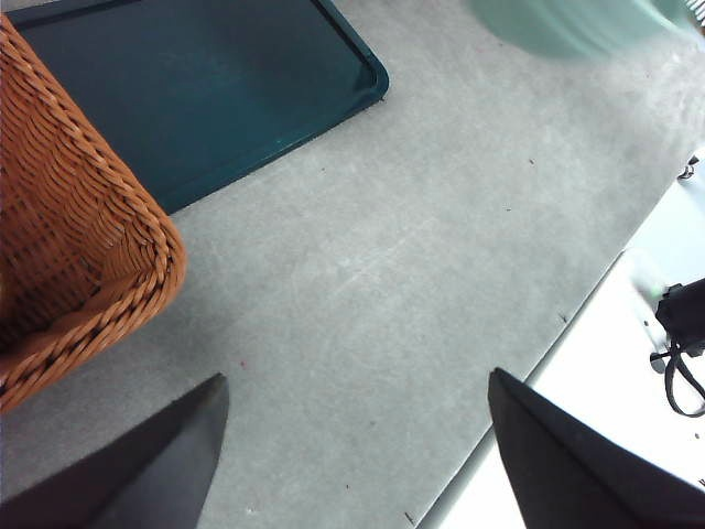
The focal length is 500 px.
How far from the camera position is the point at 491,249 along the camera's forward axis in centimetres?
42.9

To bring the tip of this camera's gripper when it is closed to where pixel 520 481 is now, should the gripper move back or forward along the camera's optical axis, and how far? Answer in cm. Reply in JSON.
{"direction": "back", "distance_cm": 1.9}

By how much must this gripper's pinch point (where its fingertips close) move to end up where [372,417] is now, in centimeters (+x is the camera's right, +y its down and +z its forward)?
(0.7, 6.9, 20.3)

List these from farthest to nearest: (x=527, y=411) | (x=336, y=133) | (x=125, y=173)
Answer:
(x=336, y=133)
(x=125, y=173)
(x=527, y=411)

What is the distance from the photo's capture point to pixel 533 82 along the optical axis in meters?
0.551

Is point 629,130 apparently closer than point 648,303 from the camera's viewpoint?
No

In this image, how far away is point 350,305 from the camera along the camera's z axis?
35.0 cm

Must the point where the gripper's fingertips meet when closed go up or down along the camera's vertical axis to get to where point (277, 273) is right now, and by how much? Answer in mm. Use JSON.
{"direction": "up", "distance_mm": 24}

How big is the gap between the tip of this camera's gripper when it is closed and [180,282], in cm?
15.6

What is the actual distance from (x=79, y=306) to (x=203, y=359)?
7.1cm

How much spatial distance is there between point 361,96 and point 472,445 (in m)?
0.289

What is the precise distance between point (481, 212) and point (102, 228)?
0.301 m

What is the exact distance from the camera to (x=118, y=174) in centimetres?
25.0

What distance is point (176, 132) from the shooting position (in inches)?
13.31

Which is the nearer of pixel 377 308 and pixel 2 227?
pixel 2 227

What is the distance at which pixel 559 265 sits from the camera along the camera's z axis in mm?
457

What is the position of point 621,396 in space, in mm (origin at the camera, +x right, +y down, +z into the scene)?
(222, 111, 428)

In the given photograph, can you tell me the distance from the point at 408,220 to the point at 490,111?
0.178m

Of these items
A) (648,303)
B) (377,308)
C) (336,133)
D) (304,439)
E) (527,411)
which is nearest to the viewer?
(527,411)

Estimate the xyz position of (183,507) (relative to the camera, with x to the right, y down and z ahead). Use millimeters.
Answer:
(-35, 47, 98)

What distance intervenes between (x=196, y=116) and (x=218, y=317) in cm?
14.5

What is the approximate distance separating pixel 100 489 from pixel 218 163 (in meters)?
0.294

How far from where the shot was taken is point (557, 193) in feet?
1.626

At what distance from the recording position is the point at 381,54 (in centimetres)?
46.1

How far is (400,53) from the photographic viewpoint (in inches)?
18.61

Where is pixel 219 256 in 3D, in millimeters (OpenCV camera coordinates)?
(-91, -6, 323)

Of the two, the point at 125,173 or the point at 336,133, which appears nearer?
the point at 125,173
